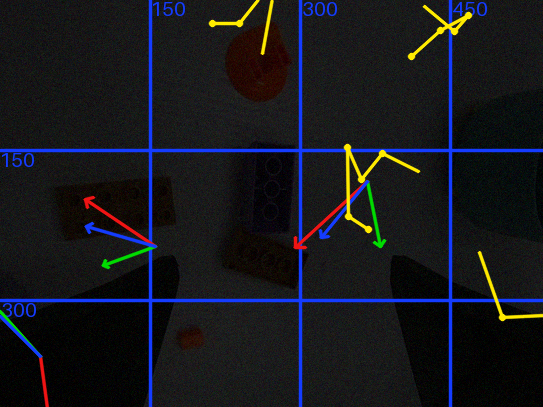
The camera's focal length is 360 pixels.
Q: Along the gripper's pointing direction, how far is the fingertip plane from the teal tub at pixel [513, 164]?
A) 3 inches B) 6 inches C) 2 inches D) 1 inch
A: B
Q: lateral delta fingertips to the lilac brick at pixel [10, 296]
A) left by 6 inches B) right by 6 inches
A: A
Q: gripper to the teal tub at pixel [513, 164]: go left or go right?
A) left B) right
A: B
